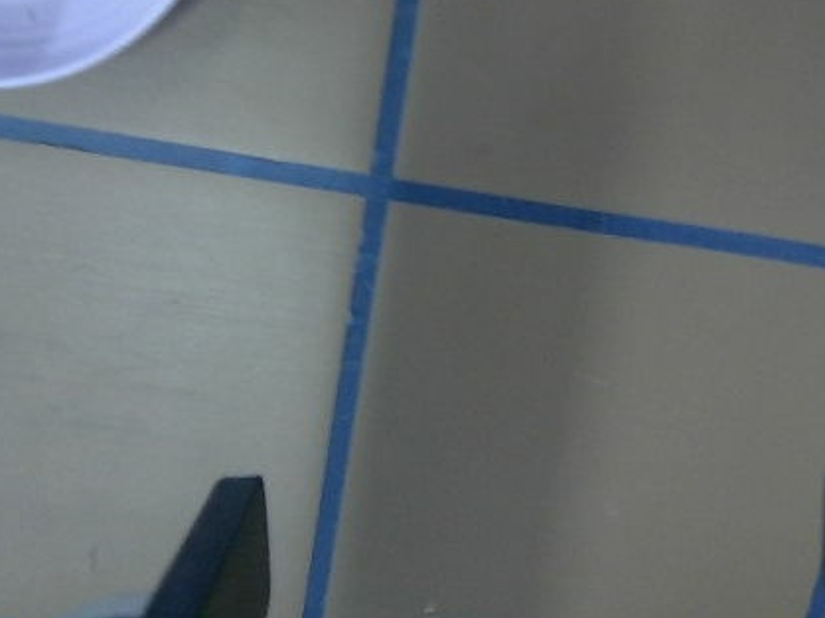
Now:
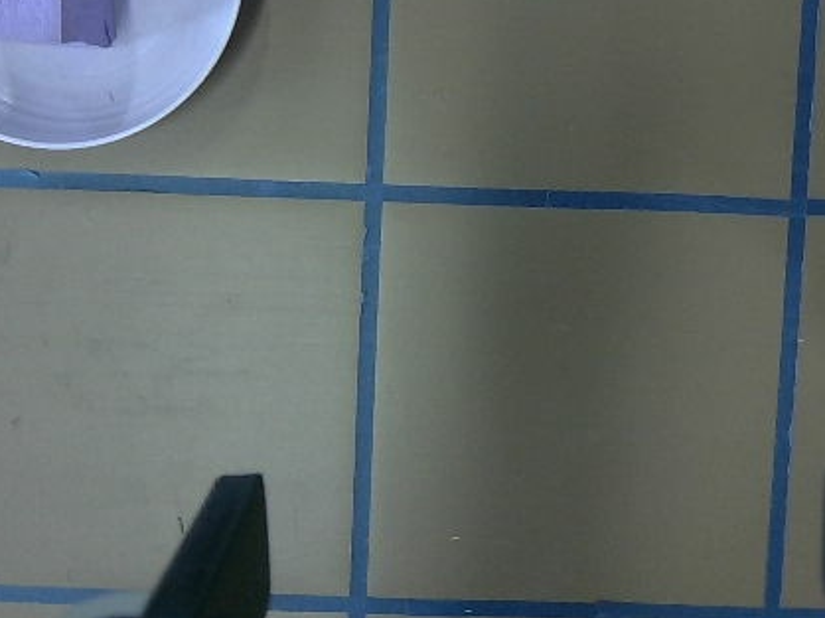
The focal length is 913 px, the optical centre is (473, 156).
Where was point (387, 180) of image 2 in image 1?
[399, 174]
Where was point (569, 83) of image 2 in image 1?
[655, 77]
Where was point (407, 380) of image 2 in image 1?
[393, 422]
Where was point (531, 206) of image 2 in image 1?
[581, 228]
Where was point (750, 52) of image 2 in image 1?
out of view
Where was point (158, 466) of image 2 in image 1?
[66, 491]
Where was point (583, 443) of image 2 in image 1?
[599, 517]
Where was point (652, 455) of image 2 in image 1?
[680, 538]
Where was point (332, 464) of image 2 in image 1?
[287, 511]
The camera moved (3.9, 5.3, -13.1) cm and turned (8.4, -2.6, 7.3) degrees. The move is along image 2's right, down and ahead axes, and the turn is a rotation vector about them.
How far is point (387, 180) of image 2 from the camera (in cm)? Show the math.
Same point in image 1: (399, 174)
Lens distortion: small
With the camera's turn undone = (399, 174) rotated by (-8.4, 2.6, -7.3) degrees = (451, 315)
Parallax in y = 315 - 180 = 135 px
Pixels from centre = 315 - 156 = 159 px
Depth = (focal length × move down - pixels from centre × move ahead) / parallax = (913 × 5.3 - 159 × (-13.1)) / 135 = (4838.9 - (-2082.9)) / 135 = 6921.8 / 135 = 51.3 cm
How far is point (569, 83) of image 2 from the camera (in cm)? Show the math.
Same point in image 1: (655, 77)
Lens distortion: small
With the camera's turn undone = (655, 77) rotated by (-8.4, 2.6, -7.3) degrees = (695, 185)
Parallax in x = 695 - 569 = 126 px
Pixels from centre = 695 - 473 = 222 px
Depth = (focal length × move right - pixels from centre × move ahead) / parallax = (913 × 3.9 - 222 × (-13.1)) / 126 = (3560.7 - (-2908.2)) / 126 = 6468.9 / 126 = 51.3 cm
